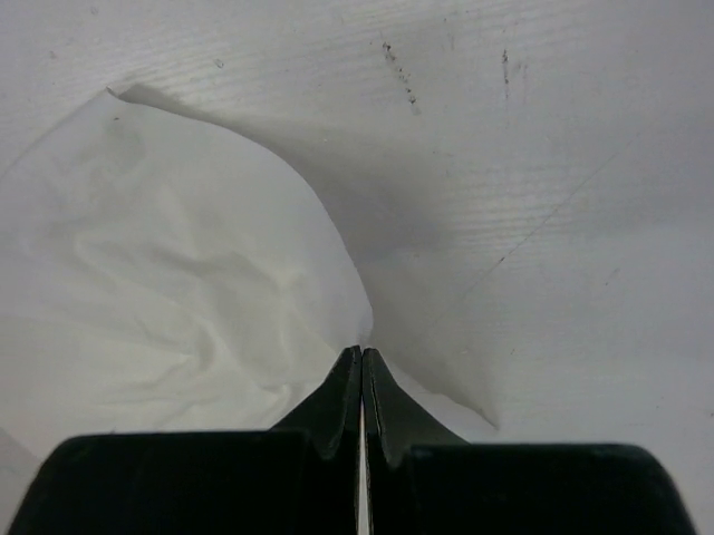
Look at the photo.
From this vantage point, how far off is the spot at pixel (128, 425)?
It's about 257 mm away.
How far do you reckon the spot at pixel (661, 266) is from the spot at pixel (482, 138)?
About 95 mm, straight-line.
how far the spot at pixel (128, 425) from the spot at pixel (282, 269)
~152 mm
